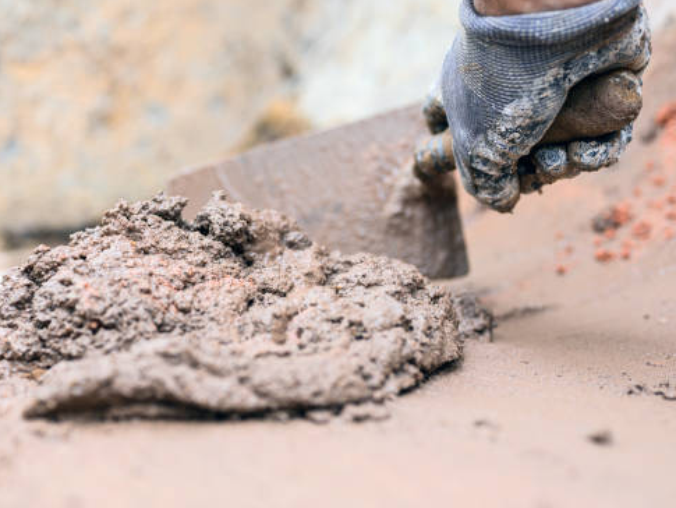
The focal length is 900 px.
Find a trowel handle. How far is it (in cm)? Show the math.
Position in the image: (567, 126)
Opposite edges: (414, 165), (640, 92)
Apparent size = sqrt((640 - 414)^2 + (165 - 92)^2) = 237 px
Physical size ≈ 11.8 cm
Depth = focal length * physical size / apparent size = 900 * 11.8 / 237 = 44.8 cm
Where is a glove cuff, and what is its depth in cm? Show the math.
Position in the image: (552, 18)
Opposite edges: (467, 32), (640, 2)
Apparent size = sqrt((640 - 467)^2 + (32 - 2)^2) = 176 px
Physical size ≈ 7.9 cm
Depth = focal length * physical size / apparent size = 900 * 7.9 / 176 = 40.4 cm
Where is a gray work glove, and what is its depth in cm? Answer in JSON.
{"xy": [533, 88], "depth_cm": 42.7}
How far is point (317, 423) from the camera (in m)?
0.367
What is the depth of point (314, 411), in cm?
37.3
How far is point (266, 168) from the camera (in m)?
0.680
